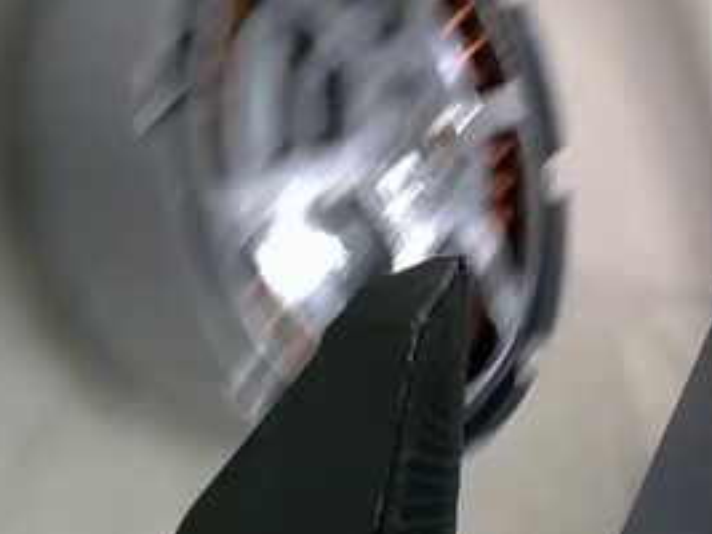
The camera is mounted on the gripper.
> What's the z-distance of the spot at (689, 62) from the camera? (in inches) A rough figure will do.
Depth: 14 inches.
> What's the distance to the spot at (404, 433) from the camera position? (in inches) A rough figure will do.
I'd say 3 inches.
> Could you estimate how far the spot at (345, 455) is from the camera? (in inches) A rough figure will do.
Looks like 3 inches.
> please estimate depth for the spot at (356, 89)
(in inches) A rough figure will do.
I'd estimate 6 inches.
> i need the depth for the spot at (57, 391)
(in inches) A rough figure will do.
Maybe 6 inches.
> I need to know if the spot at (462, 287) is closer than 10 inches to the camera. Return a boolean.
True
